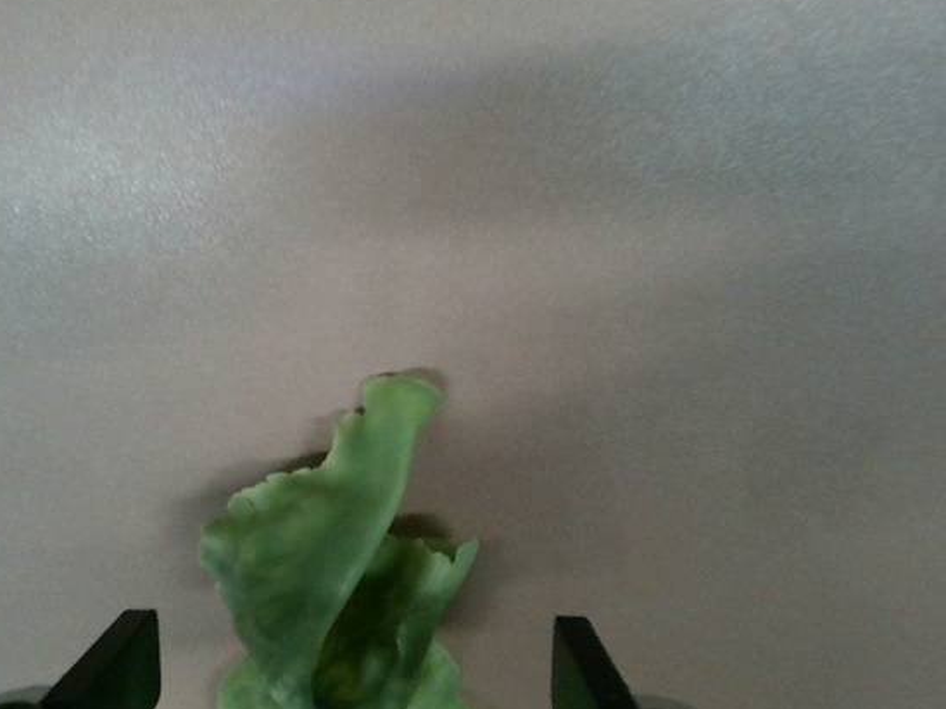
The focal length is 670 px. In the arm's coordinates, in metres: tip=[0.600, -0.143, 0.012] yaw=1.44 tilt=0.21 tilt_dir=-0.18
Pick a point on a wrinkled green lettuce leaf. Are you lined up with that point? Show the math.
Wrinkled green lettuce leaf: pixel (342, 699)
Where the gripper would land: (357, 648)
Offset right in the picture ≈ -0.003 m
Offset up in the picture ≈ -0.001 m
Picture right, in the arm's axes = (cos(yaw), sin(yaw)) = (cos(1.44), sin(1.44)) = (0.130, 0.991)
Picture up, in the arm's axes = (-sin(yaw), cos(yaw)) = (-0.991, 0.130)
Move = offset right × picture right + offset up × picture up = -0.003 × (0.130, 0.991) + (-0.001) × (-0.991, 0.130) = (0.001, -0.003) m
Target = tip + move = (0.600, -0.143) + (0.001, -0.003) = (0.601, -0.146) m
Length of the move = √(0.001² + (-0.003)²) = 0.003 m
Lined up (within 0.02 m)? 0.003 < 0.02, so yes
